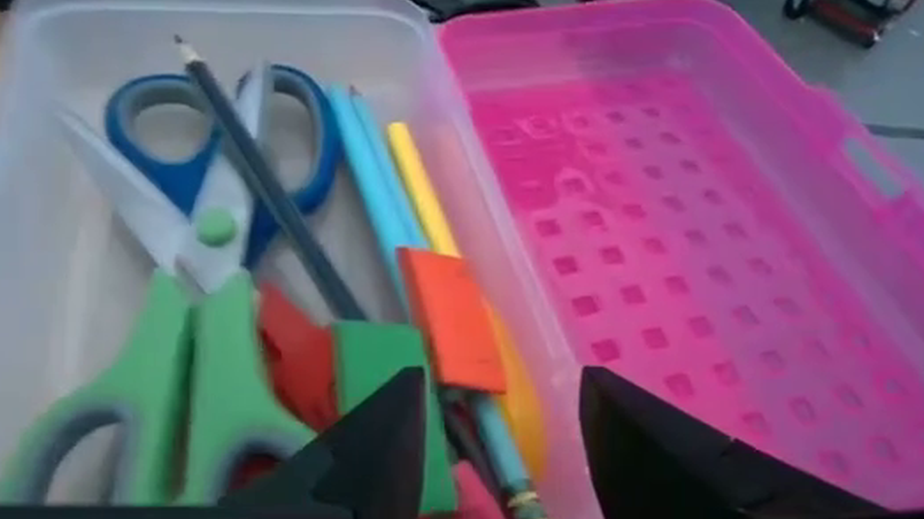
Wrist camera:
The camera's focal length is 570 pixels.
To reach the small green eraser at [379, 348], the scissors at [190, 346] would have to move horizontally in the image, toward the right.
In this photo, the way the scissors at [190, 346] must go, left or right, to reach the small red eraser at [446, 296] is right.
